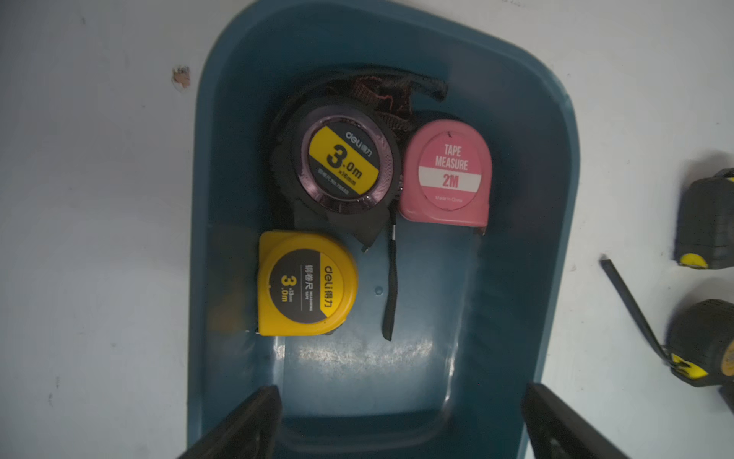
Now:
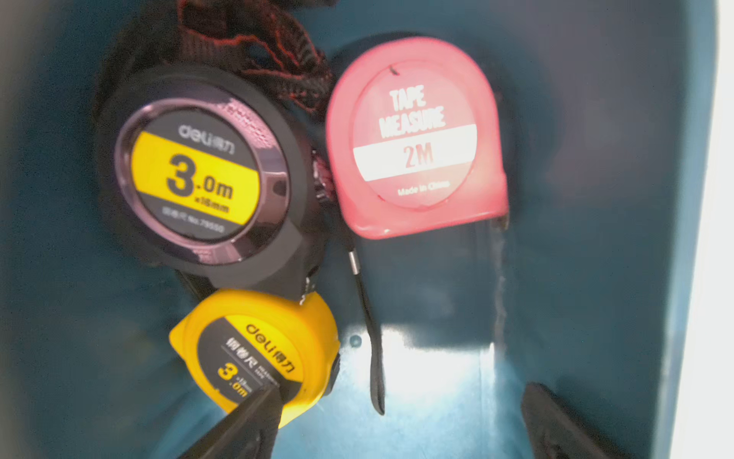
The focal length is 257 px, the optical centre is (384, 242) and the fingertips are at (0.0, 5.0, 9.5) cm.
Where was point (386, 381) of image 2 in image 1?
[392, 321]
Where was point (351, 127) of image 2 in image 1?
[421, 154]
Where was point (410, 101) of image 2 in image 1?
[453, 152]
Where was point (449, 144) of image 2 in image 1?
[466, 180]
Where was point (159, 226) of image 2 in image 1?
[311, 177]
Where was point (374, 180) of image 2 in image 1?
[425, 186]
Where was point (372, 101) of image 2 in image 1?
[435, 145]
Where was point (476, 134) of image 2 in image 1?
[480, 180]
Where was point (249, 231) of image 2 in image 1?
[361, 199]
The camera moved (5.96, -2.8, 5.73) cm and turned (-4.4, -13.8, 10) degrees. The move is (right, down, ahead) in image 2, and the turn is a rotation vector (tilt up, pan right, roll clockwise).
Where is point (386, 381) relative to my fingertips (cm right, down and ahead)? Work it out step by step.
Same point in image 1: (392, 321)
Lens distortion: small
With the camera's turn undone = (392, 321) rotated by (4.4, 13.8, -10) degrees = (467, 295)
Parallax in y = 295 - 381 = -86 px
Pixels from centre = 295 - 242 = 53 px
Depth = (focal length · move down - pixels from centre · move ahead) / parallax = (257 · (-2.8) - 53 · 5.73) / (-86) = (-719.6 - 303.69) / (-86) = -1023.29 / (-86) = 11.9 cm
Right of the camera ≈ 0.1 cm
Down from the camera ≈ 6.0 cm
Offset = (right, down, depth) - fingertips = (0.1, 6.0, 11.9) - (0.0, 5.0, 9.5) = (0.1, 1.0, 2.4) cm
Between the fingers? no
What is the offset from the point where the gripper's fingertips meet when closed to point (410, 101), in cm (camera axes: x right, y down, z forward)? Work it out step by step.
Same point in image 1: (453, 152)
Lens distortion: small
With the camera's turn undone = (453, 152) rotated by (4.4, 13.8, -10) degrees = (507, 101)
Parallax in x = 507 - 410 = 97 px
Pixels from centre = 507 - 384 = 123 px
Depth = (focal length · move right - pixels from centre · move ahead) / parallax = (257 · 5.96 - 123 · 5.73) / 97 = (1531.72 - 704.79) / 97 = 826.93 / 97 = 8.5 cm
Right of the camera ≈ 0.9 cm
Down from the camera ≈ -4.4 cm
Offset = (right, down, depth) - fingertips = (0.9, -4.4, 8.5) - (0.0, 5.0, 9.5) = (0.9, -9.4, -1.0) cm
Between the fingers? no
